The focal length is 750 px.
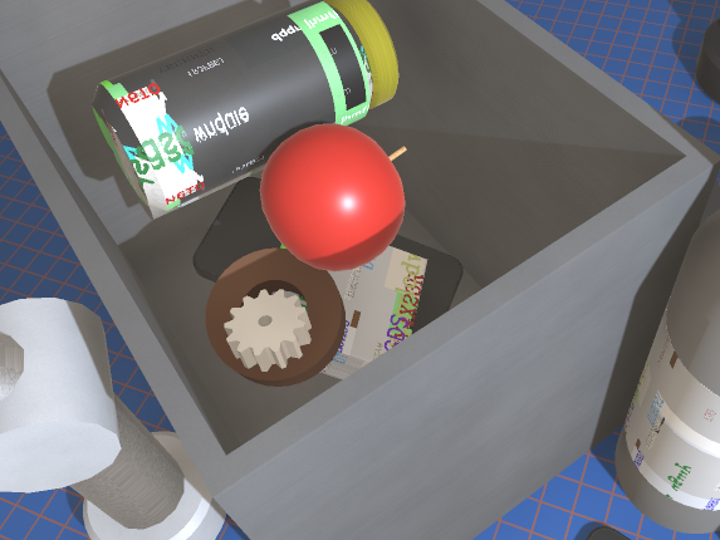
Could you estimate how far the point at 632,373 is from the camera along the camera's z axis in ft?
1.210

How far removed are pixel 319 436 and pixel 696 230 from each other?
0.538ft

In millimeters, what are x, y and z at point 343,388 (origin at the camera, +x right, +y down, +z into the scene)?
(-5, 35, 223)

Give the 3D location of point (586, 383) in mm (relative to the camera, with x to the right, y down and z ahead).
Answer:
(103, 52, 336)

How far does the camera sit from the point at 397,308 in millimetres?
395

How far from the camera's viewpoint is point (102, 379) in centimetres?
31.4

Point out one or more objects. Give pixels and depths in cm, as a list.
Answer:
- jar [244,96]: 33.0 cm
- gear [268,329]: 33.3 cm

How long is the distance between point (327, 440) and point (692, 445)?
0.585 feet

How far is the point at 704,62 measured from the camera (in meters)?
0.563

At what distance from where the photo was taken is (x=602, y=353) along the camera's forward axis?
1.051 ft

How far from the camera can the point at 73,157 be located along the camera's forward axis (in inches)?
18.19

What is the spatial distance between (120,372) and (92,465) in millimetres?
190

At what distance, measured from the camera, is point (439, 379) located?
24.2 cm

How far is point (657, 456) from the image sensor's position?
34.5cm
